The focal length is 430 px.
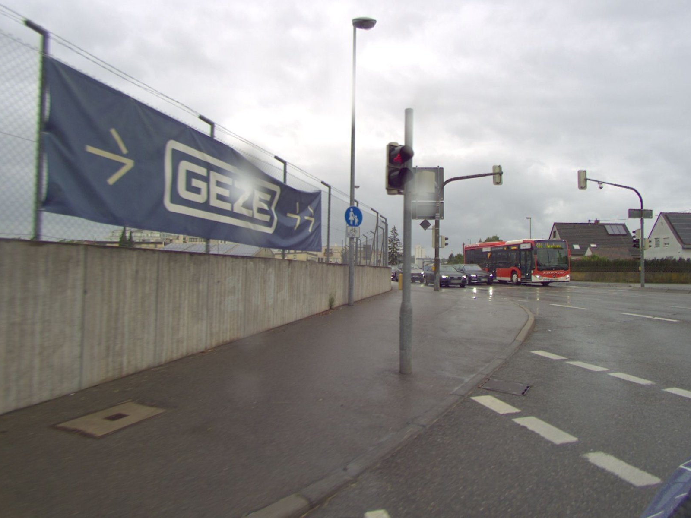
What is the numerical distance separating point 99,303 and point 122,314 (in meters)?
0.33

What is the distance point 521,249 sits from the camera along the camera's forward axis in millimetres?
28922

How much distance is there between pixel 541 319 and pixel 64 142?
9.96 m

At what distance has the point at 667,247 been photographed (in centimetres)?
5787

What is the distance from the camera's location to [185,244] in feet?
19.7

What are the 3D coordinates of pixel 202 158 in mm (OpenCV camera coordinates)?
(-2106, -1427, 6313)

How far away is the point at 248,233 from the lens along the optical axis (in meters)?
7.48

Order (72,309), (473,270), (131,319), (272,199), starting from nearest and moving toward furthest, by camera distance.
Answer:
(72,309) → (131,319) → (272,199) → (473,270)

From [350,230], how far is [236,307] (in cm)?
548

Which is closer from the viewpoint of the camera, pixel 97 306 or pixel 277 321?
pixel 97 306

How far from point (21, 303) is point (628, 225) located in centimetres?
9265

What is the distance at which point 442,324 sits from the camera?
8.79 meters

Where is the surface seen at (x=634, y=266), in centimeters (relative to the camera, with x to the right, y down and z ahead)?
(2793, 68, 4122)

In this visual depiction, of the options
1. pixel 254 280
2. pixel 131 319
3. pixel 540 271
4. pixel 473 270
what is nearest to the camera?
pixel 131 319

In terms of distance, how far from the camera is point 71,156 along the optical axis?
433cm

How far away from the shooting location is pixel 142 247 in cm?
509

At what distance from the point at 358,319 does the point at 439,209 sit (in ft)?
45.6

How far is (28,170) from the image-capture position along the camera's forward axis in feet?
13.0

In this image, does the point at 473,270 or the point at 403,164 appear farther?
the point at 473,270

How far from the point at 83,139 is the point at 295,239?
4.99 m

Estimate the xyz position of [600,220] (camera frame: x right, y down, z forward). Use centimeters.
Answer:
(4738, -685, 7904)

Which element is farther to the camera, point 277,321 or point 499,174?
point 499,174

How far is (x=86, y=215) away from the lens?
4490 mm
